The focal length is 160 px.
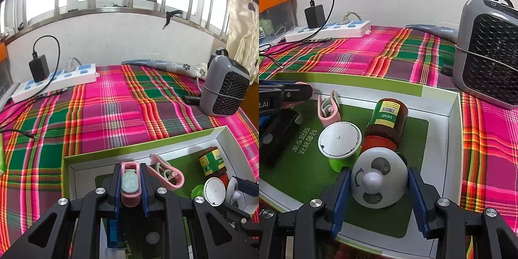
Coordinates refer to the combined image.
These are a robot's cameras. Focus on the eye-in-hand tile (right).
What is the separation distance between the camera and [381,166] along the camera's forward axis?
10.6 centimetres

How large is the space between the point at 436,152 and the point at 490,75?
0.115m

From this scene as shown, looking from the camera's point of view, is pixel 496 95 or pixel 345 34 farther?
pixel 345 34

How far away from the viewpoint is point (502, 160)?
0.140m

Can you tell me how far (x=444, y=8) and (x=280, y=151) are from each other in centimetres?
56.5

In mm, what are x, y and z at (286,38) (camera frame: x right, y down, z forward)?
(-298, -272, 361)

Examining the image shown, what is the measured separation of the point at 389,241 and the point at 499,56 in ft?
0.681

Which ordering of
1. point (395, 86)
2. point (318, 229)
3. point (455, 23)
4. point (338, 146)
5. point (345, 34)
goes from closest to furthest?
1. point (318, 229)
2. point (338, 146)
3. point (395, 86)
4. point (345, 34)
5. point (455, 23)

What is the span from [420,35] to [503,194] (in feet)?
1.224

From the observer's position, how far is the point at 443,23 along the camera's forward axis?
43.9cm

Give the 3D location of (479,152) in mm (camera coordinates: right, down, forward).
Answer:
(91, 23, 145)

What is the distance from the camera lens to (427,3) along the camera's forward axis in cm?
40.0

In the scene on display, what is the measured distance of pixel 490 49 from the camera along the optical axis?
0.139 meters

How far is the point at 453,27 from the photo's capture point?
1.445 feet

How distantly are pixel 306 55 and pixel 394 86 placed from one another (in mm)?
240

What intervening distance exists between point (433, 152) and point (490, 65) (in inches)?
4.79

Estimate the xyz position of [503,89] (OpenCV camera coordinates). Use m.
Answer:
(0.143, -0.049, 0.162)

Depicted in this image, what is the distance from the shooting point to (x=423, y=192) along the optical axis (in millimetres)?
88

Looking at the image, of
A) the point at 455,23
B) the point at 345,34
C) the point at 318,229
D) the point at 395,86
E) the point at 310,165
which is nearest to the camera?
the point at 318,229

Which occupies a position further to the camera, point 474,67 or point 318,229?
point 474,67

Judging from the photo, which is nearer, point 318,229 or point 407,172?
point 318,229

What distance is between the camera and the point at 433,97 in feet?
0.523

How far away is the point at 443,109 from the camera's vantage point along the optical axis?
16.7 cm
